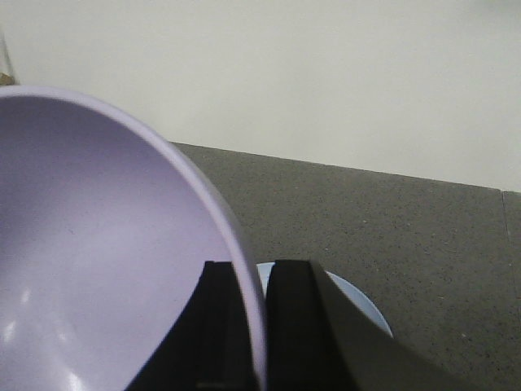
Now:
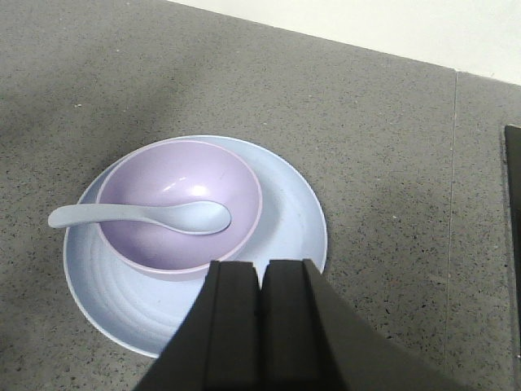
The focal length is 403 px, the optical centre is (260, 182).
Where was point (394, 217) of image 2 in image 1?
[463, 335]
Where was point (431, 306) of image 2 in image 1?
out of view
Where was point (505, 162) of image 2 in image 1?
out of view
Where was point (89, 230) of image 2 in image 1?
hidden
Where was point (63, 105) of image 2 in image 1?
hidden
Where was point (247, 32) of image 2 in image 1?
[303, 171]
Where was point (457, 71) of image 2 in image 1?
[502, 191]
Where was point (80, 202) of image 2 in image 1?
hidden
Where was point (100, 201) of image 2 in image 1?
hidden
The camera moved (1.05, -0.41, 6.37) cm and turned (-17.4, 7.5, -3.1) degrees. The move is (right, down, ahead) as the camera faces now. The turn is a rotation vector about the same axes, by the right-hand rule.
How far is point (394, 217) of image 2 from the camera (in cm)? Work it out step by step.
Same point in image 1: (463, 335)
Lens distortion: small
Without the rotation = (463, 335) rotated by (17.4, -7.5, 3.1) degrees = (385, 210)
Parallax in x = 385 - 394 = -9 px, too small to triangulate
Depth ≈ 41.0 cm
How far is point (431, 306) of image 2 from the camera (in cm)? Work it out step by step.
Same point in image 1: out of view, so can't triangulate
Depth ≈ 35.2 cm
